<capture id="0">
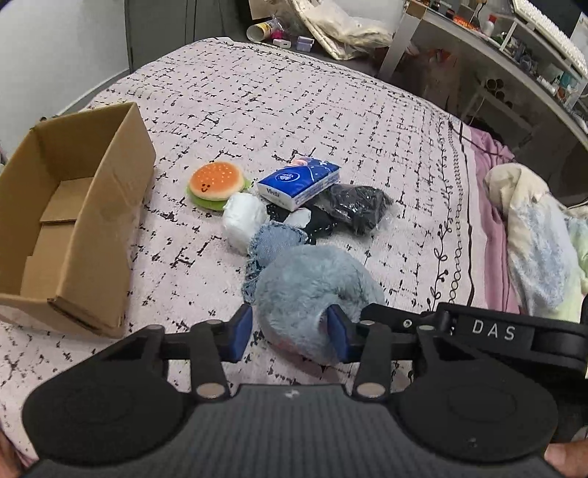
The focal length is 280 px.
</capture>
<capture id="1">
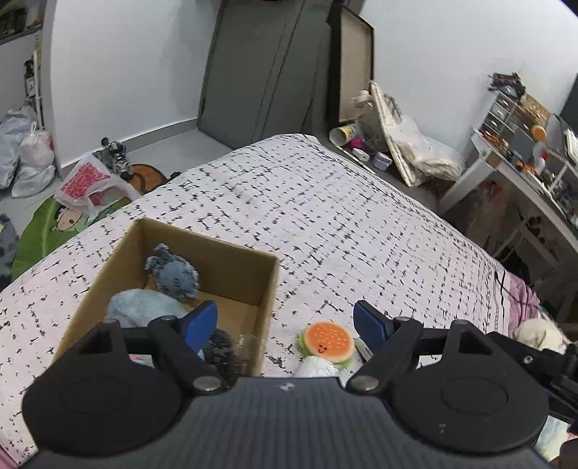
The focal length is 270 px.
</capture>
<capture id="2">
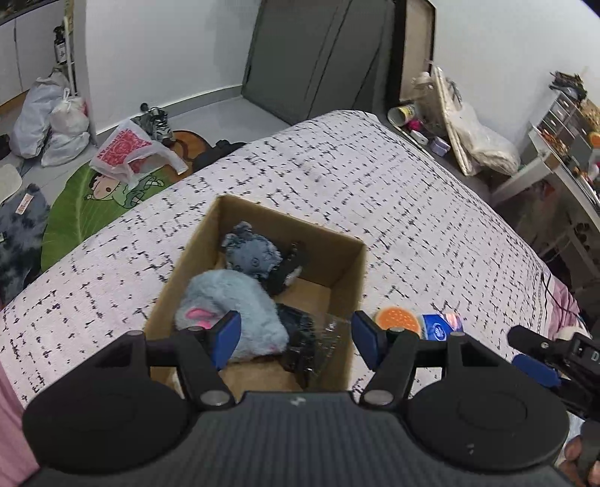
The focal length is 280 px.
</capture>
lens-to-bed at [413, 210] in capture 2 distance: 0.471 metres
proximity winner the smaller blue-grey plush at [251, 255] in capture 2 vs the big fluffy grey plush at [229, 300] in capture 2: the big fluffy grey plush
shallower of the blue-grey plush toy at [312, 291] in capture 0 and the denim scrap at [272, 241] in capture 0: the blue-grey plush toy
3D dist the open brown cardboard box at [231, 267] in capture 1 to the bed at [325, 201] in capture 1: 0.287 metres
